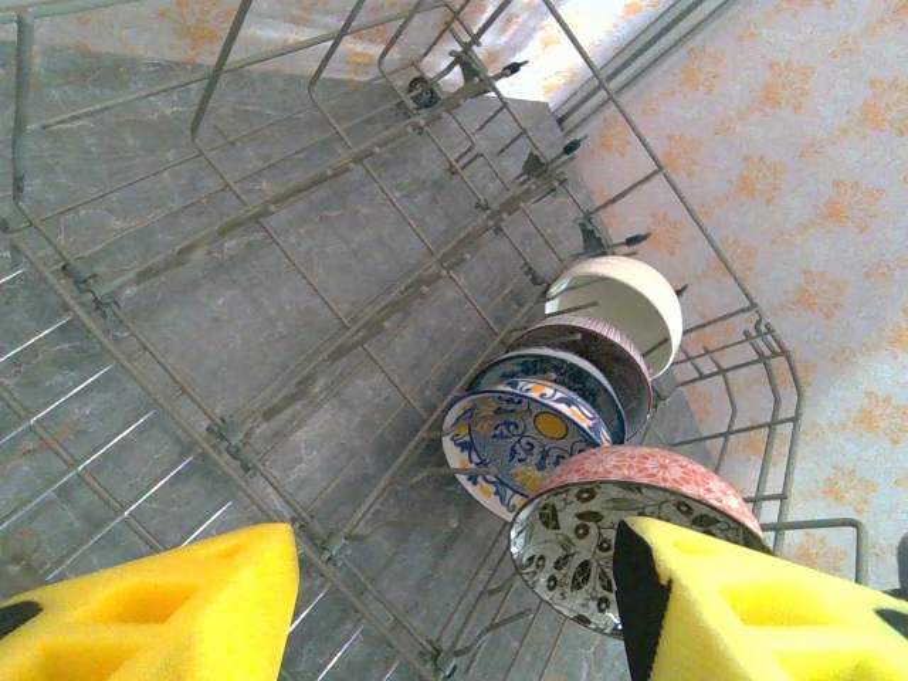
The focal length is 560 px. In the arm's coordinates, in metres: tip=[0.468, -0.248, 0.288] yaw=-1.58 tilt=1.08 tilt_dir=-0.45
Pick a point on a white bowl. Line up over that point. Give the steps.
White bowl: at (624, 304)
Where the gripper would land: (140, 599)
Offset right in the image ≈ 0.276 m
Offset up in the image ≈ 0.211 m
Image right, in the arm's axes = (cos(yaw), sin(yaw)) = (cos(-1.58), sin(-1.58)) = (-0.009, -1.000)
Image up, in the arm's axes = (-sin(yaw), cos(yaw)) = (1.000, -0.009)
Move = offset right × image right + offset up × image up = 0.276 × (-0.009, -1.000) + 0.211 × (1.000, -0.009) = (0.209, -0.278) m
Goal = tip + move = (0.468, -0.248) + (0.209, -0.278) = (0.677, -0.526) m
Length of the move = √(0.209² + (-0.278)²) = 0.348 m
Lined up to begin with (within 0.02 m)? 0.348 ≥ 0.02, so no
